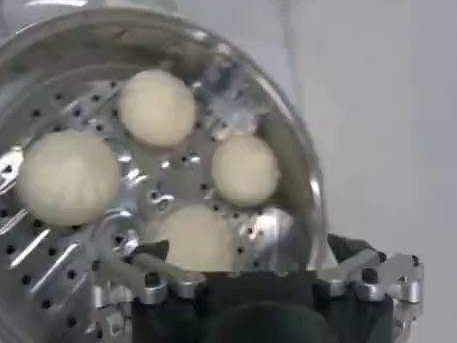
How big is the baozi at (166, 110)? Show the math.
True size ≈ 7.2 cm
Edge pixels: (120, 95), (194, 120)
Apparent size = √((194 - 120)² + (120 - 95)²) = 78 px
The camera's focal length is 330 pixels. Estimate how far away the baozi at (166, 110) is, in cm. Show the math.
Depth = focal length · true size / apparent size = 330 · 7.2 / 78 = 30.5 cm
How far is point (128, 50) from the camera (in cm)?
32.6
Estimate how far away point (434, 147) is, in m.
0.44
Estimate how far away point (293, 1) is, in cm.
73.4
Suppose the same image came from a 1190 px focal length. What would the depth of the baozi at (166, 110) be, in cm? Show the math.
Depth = focal length · true size / apparent size = 1190 · 7.2 / 78 = 109.8 cm
